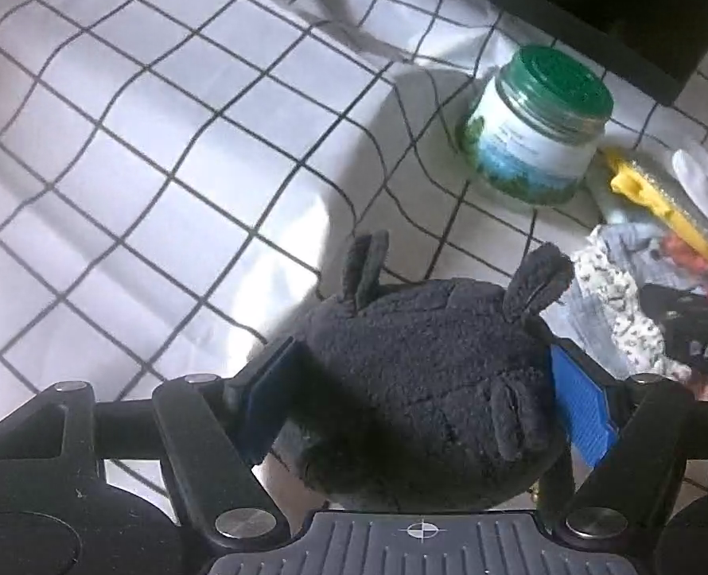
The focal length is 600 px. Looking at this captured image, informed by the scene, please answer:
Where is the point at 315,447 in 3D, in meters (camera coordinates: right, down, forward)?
(-0.009, 0.034, 0.125)

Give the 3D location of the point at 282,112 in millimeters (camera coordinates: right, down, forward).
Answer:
(-36, -85, 281)

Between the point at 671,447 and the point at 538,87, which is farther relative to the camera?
the point at 538,87

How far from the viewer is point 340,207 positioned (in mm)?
268

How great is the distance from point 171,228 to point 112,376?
7.5 cm

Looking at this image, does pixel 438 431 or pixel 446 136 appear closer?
pixel 438 431

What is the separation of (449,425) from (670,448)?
5.5 centimetres

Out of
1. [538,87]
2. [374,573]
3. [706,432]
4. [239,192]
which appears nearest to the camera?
[374,573]

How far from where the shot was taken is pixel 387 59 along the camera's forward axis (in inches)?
12.95

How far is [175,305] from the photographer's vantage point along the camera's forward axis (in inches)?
9.67

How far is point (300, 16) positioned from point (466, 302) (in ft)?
0.784

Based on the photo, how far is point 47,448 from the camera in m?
0.080

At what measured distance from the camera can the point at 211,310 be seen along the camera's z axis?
249 millimetres

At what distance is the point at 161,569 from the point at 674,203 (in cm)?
32.8

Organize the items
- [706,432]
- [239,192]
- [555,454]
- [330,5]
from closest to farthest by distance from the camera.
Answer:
1. [706,432]
2. [555,454]
3. [239,192]
4. [330,5]

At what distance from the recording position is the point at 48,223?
9.64 inches

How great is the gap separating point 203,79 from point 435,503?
0.767 ft

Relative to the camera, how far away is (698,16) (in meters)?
0.281

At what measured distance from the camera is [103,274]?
0.242 metres

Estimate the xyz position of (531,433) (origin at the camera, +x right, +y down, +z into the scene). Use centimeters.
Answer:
(3.6, 3.1, 11.9)

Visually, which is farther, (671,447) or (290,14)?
(290,14)

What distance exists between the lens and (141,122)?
26.4 cm

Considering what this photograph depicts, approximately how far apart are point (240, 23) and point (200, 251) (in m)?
0.135
